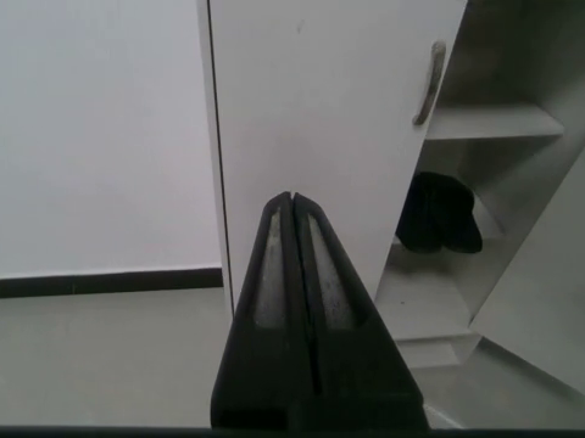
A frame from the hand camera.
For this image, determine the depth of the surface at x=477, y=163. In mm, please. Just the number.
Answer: 776
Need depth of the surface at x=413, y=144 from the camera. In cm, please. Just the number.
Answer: 47.0
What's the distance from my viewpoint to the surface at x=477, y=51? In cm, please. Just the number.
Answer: 68.7
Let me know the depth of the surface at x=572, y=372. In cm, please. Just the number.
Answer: 70.1
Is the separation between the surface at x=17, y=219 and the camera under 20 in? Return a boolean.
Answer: False
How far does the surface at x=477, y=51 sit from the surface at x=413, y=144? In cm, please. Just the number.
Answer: 33.4
